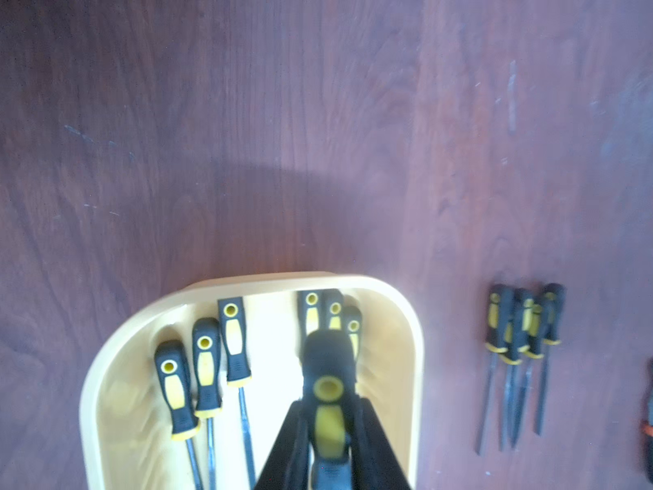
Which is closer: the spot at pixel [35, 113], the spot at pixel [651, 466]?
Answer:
The spot at pixel [35, 113].
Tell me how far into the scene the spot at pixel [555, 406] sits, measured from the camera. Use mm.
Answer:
Around 320 millimetres.
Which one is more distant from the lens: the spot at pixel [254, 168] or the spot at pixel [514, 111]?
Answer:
The spot at pixel [514, 111].
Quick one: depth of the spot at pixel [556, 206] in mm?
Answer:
Around 271 millimetres.
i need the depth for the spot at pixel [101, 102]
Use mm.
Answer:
Around 154 millimetres.
